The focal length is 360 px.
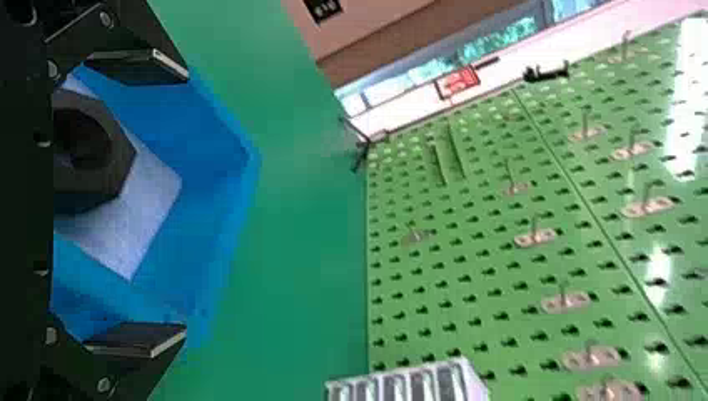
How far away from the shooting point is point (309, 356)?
1.785ft

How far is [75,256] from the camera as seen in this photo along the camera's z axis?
7.59 inches

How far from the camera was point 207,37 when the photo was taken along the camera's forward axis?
0.590 m

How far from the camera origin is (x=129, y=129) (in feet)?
1.196

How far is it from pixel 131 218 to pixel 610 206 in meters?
0.800

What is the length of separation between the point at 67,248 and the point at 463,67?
163.6cm

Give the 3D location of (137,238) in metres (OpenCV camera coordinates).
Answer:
(-0.206, 0.032, 0.339)

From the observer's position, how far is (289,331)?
0.522m

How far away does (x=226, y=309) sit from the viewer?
0.423 metres

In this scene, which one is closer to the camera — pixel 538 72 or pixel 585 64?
pixel 538 72

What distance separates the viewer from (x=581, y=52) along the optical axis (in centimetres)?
121.7

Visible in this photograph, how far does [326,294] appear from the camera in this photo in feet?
2.163

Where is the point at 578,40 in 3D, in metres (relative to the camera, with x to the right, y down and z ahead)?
(0.795, -0.582, 1.273)

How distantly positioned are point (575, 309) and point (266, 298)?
51.2cm

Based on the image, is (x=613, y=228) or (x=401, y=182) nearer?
(x=613, y=228)

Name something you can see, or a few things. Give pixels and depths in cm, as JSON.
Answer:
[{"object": "nut", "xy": [92, 151], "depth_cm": 29.1}, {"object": "bin", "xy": [229, 201], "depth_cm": 34.7}]

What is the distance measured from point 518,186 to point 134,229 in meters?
0.774

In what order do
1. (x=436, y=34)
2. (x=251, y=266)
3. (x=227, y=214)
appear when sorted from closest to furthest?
1. (x=227, y=214)
2. (x=251, y=266)
3. (x=436, y=34)
